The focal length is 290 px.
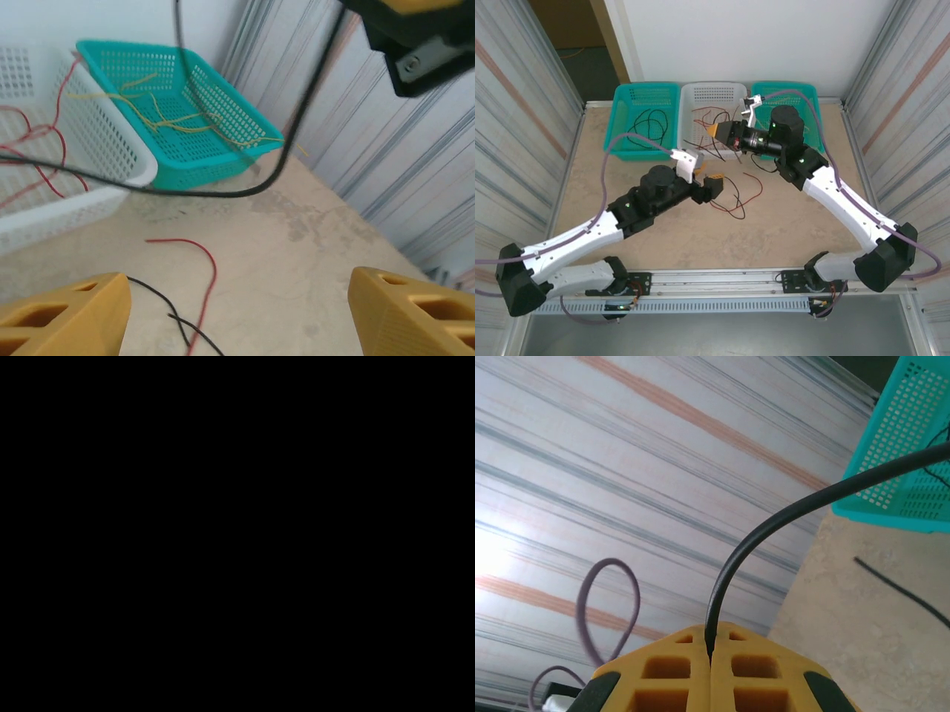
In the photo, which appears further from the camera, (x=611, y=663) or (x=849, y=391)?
(x=849, y=391)

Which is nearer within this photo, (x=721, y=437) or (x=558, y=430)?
(x=558, y=430)

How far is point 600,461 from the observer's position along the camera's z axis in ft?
2.097

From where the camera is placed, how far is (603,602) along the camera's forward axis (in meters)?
0.692

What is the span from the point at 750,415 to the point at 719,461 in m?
0.132

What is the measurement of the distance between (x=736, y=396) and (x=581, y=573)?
0.546 m

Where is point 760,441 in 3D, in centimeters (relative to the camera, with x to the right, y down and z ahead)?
(12.1, -22.2, 71.4)

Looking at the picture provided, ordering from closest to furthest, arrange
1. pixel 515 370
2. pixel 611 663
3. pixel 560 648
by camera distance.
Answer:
pixel 611 663
pixel 515 370
pixel 560 648

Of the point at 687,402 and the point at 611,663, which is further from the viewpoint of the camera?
the point at 687,402

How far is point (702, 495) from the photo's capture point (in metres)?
0.705

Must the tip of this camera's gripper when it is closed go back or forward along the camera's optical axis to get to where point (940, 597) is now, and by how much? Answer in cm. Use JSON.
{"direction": "forward", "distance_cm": 30.5}

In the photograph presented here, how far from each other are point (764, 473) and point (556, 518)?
0.495 m

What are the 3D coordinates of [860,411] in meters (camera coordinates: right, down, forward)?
(0.395, -0.317, 0.760)

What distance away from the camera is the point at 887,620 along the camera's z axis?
457mm

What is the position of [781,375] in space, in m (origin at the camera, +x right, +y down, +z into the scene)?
(0.171, -0.376, 0.697)

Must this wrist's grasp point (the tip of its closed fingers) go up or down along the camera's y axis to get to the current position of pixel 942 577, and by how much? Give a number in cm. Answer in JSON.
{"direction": "down", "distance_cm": 3.0}

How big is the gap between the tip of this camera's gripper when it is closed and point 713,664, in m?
0.027

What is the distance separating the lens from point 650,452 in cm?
66.0

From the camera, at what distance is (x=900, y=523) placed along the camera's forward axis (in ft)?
1.243

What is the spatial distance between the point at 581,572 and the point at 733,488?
16.18 inches

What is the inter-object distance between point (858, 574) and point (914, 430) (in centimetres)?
27.8

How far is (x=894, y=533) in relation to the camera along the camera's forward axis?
1.670ft

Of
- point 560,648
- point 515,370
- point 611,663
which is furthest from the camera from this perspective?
point 560,648

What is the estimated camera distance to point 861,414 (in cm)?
76.2

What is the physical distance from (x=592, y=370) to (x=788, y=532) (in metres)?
0.590

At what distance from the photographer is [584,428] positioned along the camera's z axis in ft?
2.037

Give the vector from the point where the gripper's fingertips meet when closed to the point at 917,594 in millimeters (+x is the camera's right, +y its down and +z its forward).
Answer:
(306, 60, 337)
